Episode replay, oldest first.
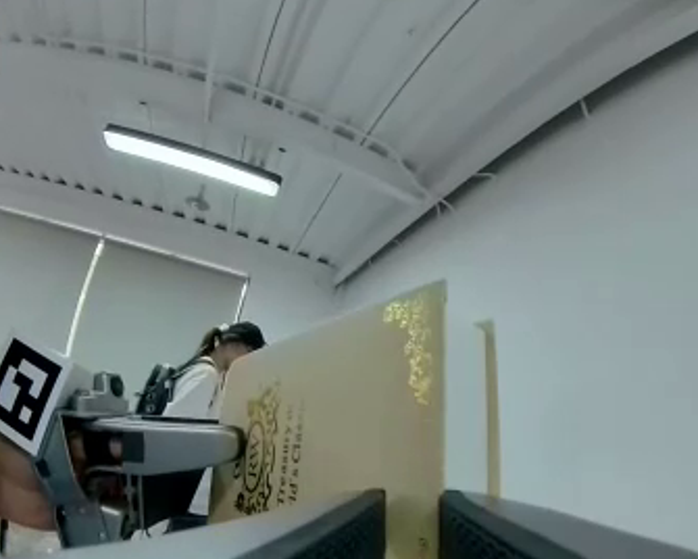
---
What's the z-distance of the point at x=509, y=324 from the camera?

1.29 m.

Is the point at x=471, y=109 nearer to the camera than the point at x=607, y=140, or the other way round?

The point at x=607, y=140.

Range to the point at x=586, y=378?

0.84 m.

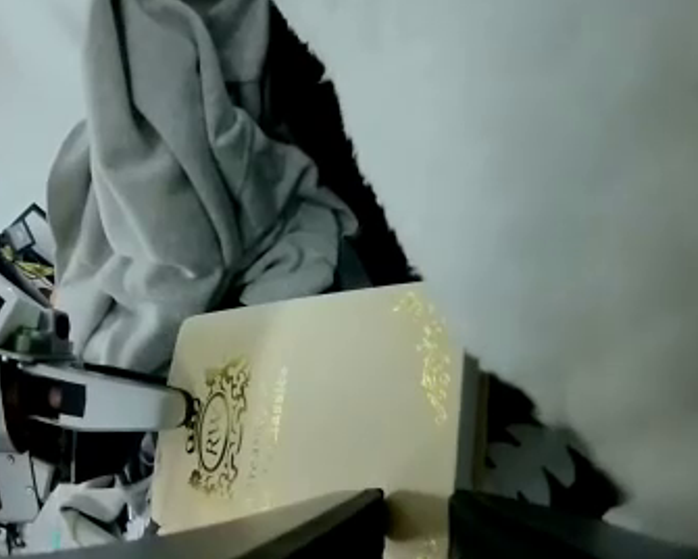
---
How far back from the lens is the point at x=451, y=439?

0.10 m.

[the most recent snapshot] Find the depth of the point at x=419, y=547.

0.08 m.

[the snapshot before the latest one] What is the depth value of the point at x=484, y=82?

1.44 m.

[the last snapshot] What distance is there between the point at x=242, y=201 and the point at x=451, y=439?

0.26 m.

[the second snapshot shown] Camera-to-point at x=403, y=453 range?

0.10 m.

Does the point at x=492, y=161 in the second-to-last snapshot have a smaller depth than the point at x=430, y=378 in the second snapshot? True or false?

False.

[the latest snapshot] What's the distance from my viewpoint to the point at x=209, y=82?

0.21 m.

